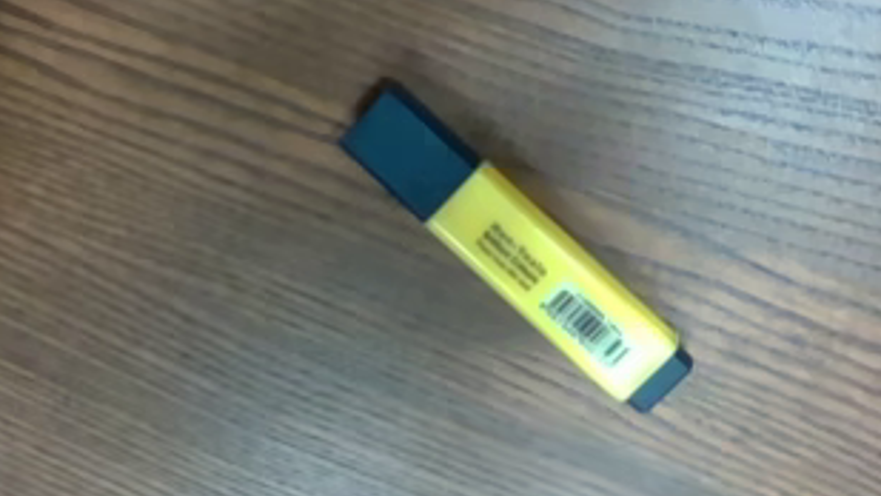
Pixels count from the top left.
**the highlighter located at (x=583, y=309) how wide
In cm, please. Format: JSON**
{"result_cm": 2.4}

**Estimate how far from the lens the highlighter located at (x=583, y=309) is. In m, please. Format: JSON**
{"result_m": 0.253}

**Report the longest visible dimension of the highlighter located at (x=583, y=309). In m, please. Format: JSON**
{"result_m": 0.114}

